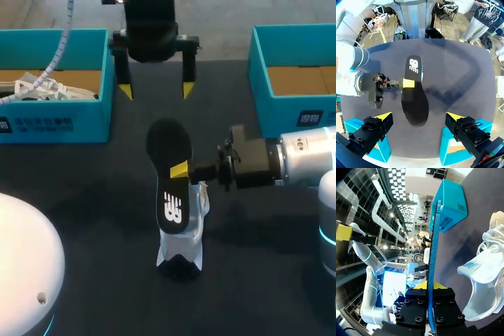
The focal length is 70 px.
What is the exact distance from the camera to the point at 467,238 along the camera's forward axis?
0.295 metres

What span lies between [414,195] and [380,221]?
12.648 feet

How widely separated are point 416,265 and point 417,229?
4.998 m

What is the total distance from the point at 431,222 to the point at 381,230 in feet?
22.694

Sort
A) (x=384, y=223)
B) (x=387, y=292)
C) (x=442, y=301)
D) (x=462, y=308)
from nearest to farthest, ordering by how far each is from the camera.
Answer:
(x=442, y=301), (x=462, y=308), (x=387, y=292), (x=384, y=223)

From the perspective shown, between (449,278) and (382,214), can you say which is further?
(382,214)

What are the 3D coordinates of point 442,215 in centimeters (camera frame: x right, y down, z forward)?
(11.5, -20.1, 35.3)

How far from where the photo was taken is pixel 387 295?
1555 mm

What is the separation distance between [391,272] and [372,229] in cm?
512.5

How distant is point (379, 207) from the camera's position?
4860 mm

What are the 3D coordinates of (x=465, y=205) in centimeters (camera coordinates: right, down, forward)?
(23.6, -25.9, 28.5)

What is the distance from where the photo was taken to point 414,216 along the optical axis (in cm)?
709.6

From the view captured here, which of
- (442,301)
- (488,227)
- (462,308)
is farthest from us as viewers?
(462,308)

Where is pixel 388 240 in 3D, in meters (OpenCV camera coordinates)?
(-3.430, -1.216, 7.352)

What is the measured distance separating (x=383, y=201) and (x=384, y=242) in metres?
3.991

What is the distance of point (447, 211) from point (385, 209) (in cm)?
762.8

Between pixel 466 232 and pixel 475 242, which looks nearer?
pixel 475 242

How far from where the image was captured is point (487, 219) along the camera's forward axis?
0.165 metres

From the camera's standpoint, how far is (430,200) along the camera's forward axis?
5729 mm

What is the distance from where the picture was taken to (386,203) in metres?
5.520

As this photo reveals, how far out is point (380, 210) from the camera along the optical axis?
519.7 cm

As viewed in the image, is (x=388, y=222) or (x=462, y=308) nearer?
(x=462, y=308)

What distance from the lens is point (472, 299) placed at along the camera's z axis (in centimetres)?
11.9
